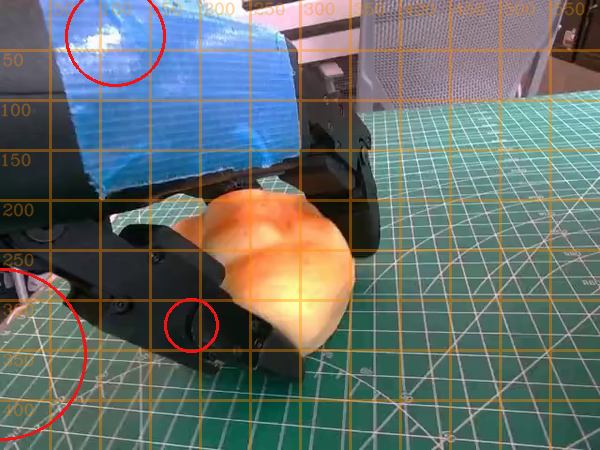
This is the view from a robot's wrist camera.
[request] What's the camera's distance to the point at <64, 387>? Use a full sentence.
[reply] Relative to the camera, the point at <64, 387> sits at a depth of 5.5 inches.
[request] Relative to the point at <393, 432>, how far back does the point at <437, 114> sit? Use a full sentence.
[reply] The point at <437, 114> is farther from the camera than the point at <393, 432> by 7.9 inches.
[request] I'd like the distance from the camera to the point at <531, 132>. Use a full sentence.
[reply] Looking through the camera, the point at <531, 132> is about 10.0 inches away.
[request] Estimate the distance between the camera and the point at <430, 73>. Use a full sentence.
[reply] The depth of the point at <430, 73> is 29.8 inches.
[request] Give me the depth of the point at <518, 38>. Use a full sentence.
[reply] Relative to the camera, the point at <518, 38> sits at a depth of 28.1 inches.
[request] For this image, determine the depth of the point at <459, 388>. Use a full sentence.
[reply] The distance between the lens and the point at <459, 388> is 4.6 inches.
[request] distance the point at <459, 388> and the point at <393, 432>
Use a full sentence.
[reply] A straight line from the point at <459, 388> to the point at <393, 432> would be 1.0 inches long.
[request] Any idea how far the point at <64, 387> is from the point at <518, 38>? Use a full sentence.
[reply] The 3D distance between the point at <64, 387> and the point at <518, 38> comes to 34.9 inches.
